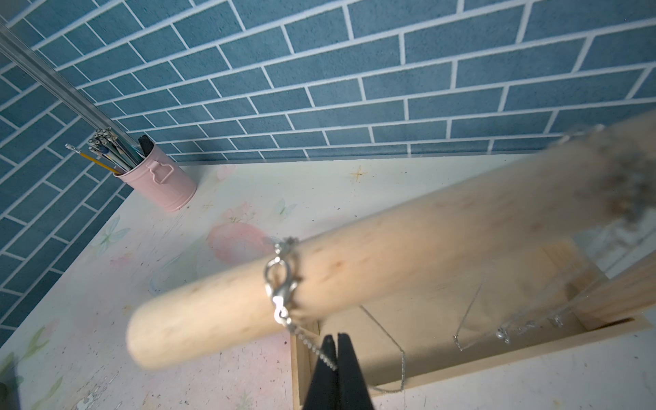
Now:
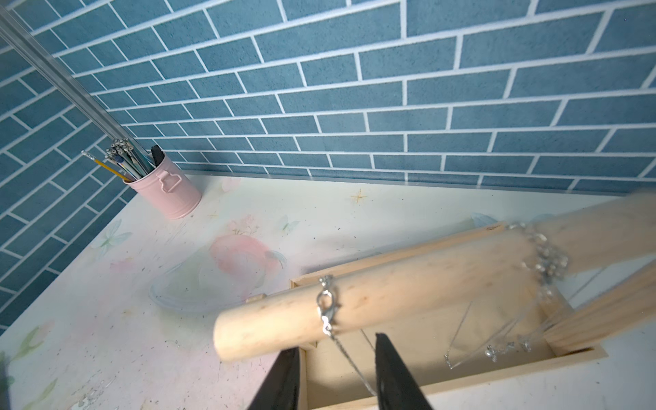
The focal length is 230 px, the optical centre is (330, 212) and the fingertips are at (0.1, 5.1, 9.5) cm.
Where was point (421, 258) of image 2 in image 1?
[424, 198]
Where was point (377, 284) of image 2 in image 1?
[356, 242]
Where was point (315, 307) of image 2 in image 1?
[263, 284]
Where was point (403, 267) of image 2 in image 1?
[396, 213]
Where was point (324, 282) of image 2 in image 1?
[280, 248]
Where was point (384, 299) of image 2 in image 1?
[368, 263]
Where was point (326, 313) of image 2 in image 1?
[278, 292]
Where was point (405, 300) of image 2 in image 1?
[401, 262]
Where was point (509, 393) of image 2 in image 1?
[532, 374]
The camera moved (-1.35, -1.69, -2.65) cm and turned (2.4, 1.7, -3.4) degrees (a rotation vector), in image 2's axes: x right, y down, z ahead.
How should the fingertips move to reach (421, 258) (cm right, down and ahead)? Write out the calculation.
In image 1: (424, 198)
Lens distortion: small
Without the rotation = (424, 198) rotated by (-2.4, -1.7, 3.4) degrees = (416, 213)
Disparity in y = 213 - 258 = -45 px
Pixels from centre = 213 - 212 = 1 px
Depth = (focal length * move down - pixels from centre * move ahead) / disparity = (230 * (-1.69) - 1 * (-2.65)) / (-45) = (-388.7 - (-2.65)) / (-45) = -386.05 / (-45) = 8.6 cm
Right of the camera = (x - centre x) * depth / focal length = (421 - 330) * 8.6 / 230 = 3.4 cm
Down from the camera = (y - centre y) * depth / focal length = (258 - 212) * 8.6 / 230 = 1.7 cm
From the fingertips = (right, down, depth) - fingertips = (3.4, 1.7, 8.6) - (0.1, 5.1, 9.5) = (3.3, -3.4, -0.9) cm
Is that point where the fingertips would close? no
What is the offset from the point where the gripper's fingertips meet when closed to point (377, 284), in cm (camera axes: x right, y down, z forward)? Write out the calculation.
In image 1: (356, 242)
Lens distortion: small, but non-square pixels can throw off triangulation
Depth by eye ≈ 8.0 cm
Right of the camera ≈ 1.6 cm
Down from the camera ≈ 2.3 cm
From the fingertips = (right, down, depth) - fingertips = (1.6, 2.3, 8.0) - (0.1, 5.1, 9.5) = (1.5, -2.8, -1.5) cm
Is that point where the fingertips would close? no
